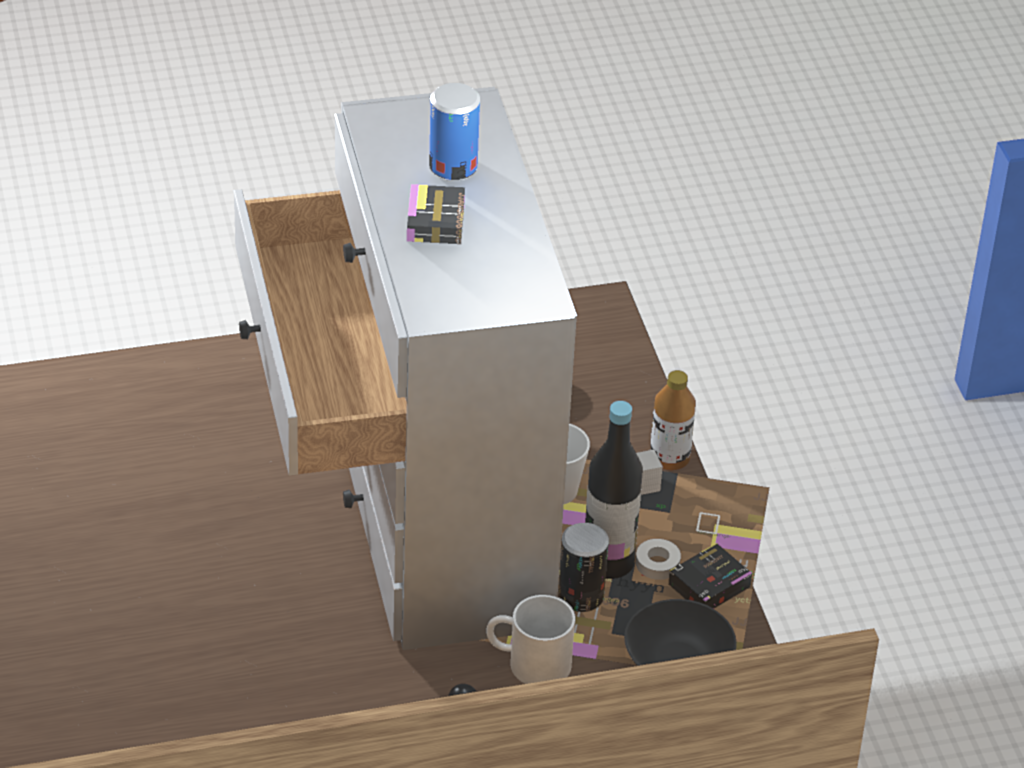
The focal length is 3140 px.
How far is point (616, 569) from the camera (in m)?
4.513
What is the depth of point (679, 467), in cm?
469.5
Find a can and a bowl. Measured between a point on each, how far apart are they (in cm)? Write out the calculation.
Can: at (454, 131), depth ~ 418.3 cm
Bowl: at (677, 632), depth ~ 444.2 cm
Difference across the image ~ 75.4 cm
Depth difference = 444.2 - 418.3 = 25.9 cm
Distance = sqrt(difference across the image**2 + depth difference**2) = sqrt(75.4**2 + 25.9**2) = 79.7 cm
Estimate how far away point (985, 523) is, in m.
5.520
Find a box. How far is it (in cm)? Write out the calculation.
Position in the image: (435, 214)
Edges: (408, 212), (463, 215)
Span in pixels = sqrt((463 - 408)**2 + (215 - 212)**2) = 55 px
Actual span ~ 7.3 cm
Distance = focal length * actual span / span in pixels = 3140 * 7.3 / 55 = 416.8 cm
